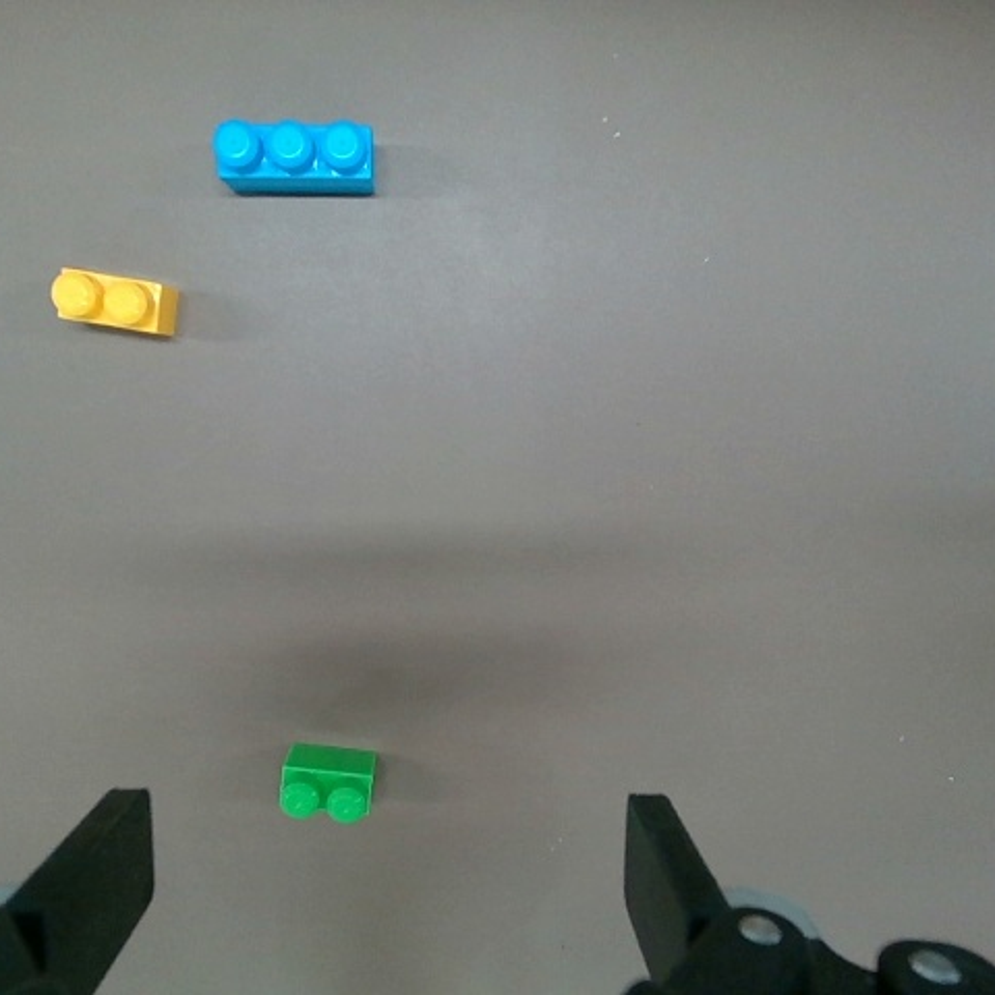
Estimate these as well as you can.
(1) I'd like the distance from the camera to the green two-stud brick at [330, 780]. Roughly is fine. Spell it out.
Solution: fifty-six centimetres
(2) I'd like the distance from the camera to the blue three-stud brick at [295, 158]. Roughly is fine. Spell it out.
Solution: forty-seven centimetres
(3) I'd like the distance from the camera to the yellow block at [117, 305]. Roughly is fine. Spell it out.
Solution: forty-nine centimetres
